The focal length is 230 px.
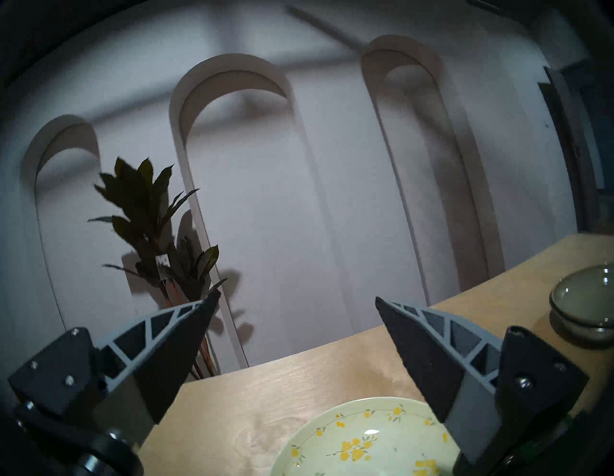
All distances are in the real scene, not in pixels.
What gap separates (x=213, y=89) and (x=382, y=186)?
52.43 inches

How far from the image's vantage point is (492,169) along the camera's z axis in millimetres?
1612

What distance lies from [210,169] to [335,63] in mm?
1093

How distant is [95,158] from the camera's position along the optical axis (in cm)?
135.8

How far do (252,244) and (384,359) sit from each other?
130.1 cm

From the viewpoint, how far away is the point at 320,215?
5.271ft

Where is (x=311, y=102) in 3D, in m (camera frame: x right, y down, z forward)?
(0.061, -0.849, 1.417)

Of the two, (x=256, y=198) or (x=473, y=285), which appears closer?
(x=256, y=198)

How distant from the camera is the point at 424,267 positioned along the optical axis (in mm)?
1735

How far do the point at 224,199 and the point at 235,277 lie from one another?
52.2 cm

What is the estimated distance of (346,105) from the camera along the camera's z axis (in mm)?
1448

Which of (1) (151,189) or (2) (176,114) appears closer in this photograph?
(1) (151,189)

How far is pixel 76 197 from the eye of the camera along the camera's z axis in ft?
4.40

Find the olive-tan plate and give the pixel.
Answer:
(585, 298)

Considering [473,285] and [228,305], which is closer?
[228,305]

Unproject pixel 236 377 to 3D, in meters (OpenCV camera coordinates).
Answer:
(-0.121, 0.260, 0.404)

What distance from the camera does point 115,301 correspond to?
54.87 inches

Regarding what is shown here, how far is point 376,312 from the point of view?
1479mm
